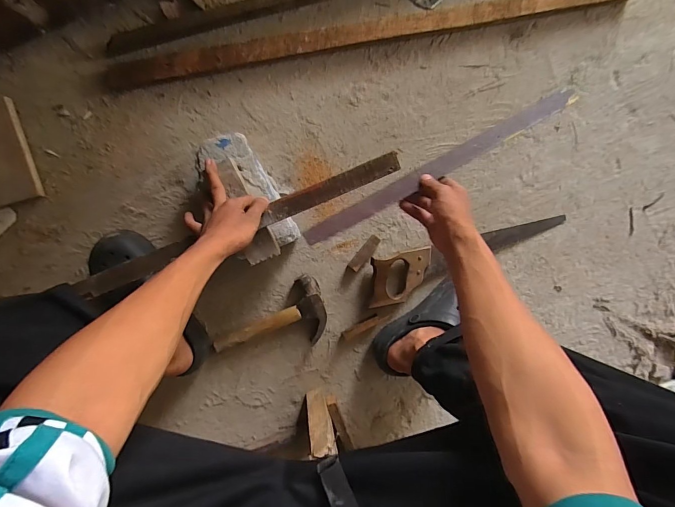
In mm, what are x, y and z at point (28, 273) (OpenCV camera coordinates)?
(-555, 35, 598)

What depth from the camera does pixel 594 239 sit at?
721 millimetres

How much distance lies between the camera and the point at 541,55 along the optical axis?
679 millimetres

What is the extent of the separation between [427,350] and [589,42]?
0.679 metres

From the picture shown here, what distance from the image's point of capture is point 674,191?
72.8cm

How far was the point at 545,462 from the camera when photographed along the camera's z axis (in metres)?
0.266

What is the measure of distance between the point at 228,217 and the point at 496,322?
1.128 ft

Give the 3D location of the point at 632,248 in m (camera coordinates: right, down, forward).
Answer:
(0.593, -0.011, 0.728)

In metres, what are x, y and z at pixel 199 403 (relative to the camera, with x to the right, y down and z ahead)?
(-0.262, 0.282, 0.656)

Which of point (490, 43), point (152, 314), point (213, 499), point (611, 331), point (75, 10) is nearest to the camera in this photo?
point (152, 314)

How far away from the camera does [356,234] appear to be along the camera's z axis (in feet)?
2.207

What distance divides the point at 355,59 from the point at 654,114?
610 millimetres

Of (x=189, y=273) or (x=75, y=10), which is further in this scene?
(x=75, y=10)

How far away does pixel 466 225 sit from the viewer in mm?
447

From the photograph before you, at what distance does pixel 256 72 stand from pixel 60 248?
0.478 meters

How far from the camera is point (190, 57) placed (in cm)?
58.9

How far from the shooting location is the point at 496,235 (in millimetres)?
698

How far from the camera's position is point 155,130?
60.9 centimetres

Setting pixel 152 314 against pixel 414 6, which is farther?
pixel 414 6

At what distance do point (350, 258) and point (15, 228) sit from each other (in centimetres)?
60.6

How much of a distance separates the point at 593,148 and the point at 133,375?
856 mm

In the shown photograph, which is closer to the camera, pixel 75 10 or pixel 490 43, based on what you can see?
pixel 75 10

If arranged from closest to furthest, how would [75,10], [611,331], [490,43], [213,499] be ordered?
[213,499] < [75,10] < [490,43] < [611,331]
